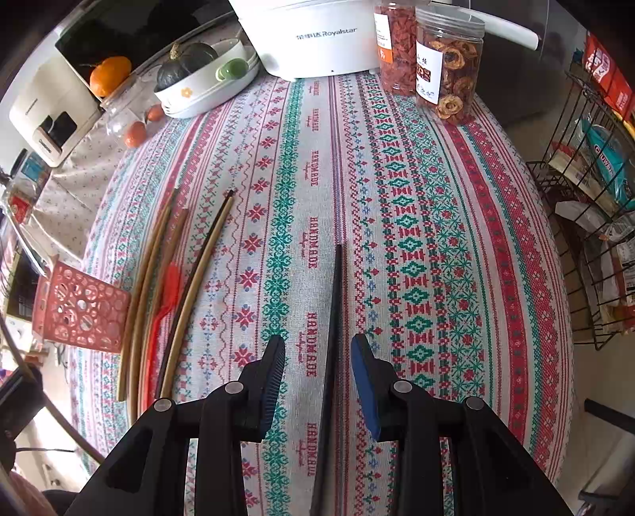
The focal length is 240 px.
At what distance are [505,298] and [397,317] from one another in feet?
0.252

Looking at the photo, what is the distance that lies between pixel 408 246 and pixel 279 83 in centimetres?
28.9

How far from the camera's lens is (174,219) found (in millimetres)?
213

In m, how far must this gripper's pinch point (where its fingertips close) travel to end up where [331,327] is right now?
0.023

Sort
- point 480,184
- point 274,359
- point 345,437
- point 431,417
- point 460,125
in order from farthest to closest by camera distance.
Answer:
point 460,125
point 480,184
point 345,437
point 274,359
point 431,417

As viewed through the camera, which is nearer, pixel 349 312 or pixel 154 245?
pixel 349 312

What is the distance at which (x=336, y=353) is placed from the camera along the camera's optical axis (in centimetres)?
14.4

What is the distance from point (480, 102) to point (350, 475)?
0.373 meters

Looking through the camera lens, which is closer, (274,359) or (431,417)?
(431,417)

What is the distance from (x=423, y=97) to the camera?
16.7cm

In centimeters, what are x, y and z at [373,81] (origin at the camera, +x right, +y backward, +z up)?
(6.5, -21.7, 23.7)

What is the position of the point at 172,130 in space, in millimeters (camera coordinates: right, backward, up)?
(-229, -279, 232)

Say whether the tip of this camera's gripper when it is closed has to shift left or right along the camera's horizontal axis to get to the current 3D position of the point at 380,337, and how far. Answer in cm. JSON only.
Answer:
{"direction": "right", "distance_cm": 3.5}

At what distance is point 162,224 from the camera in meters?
0.210

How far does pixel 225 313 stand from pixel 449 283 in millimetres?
155

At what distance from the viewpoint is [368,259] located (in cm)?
15.7

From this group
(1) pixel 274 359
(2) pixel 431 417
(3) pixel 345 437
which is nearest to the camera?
(2) pixel 431 417

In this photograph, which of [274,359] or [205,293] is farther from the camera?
[205,293]

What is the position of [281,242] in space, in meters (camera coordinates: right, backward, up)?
(-0.027, -0.176, 0.027)

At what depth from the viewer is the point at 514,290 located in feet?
0.409

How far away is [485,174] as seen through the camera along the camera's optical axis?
156 millimetres

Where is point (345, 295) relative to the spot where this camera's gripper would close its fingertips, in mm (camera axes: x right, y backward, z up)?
(15, -25, 26)

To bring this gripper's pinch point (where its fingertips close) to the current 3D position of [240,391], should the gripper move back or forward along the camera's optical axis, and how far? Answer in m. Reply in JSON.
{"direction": "back", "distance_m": 0.056}

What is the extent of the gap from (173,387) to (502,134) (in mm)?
384

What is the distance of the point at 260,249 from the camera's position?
179 mm

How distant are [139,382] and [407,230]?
259mm

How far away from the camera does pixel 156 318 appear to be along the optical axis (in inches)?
6.87
